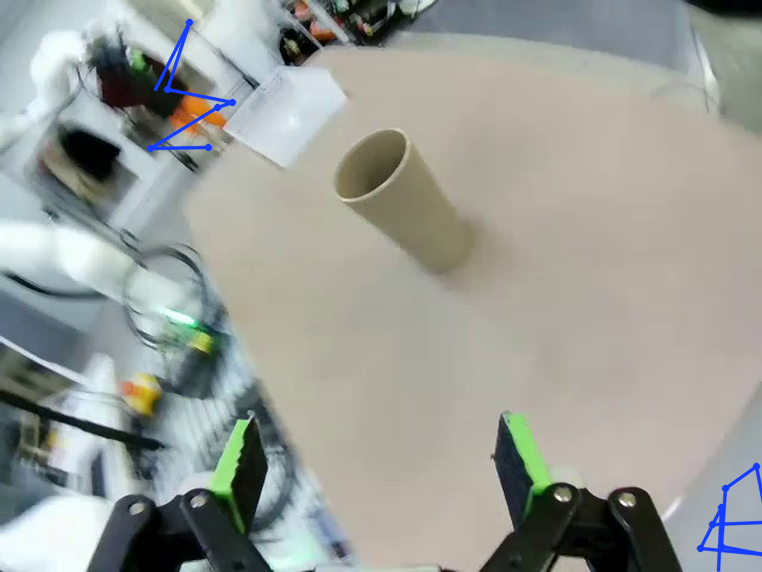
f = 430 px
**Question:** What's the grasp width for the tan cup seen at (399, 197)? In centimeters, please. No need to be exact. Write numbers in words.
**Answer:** Seven centimetres.

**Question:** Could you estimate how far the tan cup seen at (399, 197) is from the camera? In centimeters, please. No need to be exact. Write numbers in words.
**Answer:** Thirty-seven centimetres.

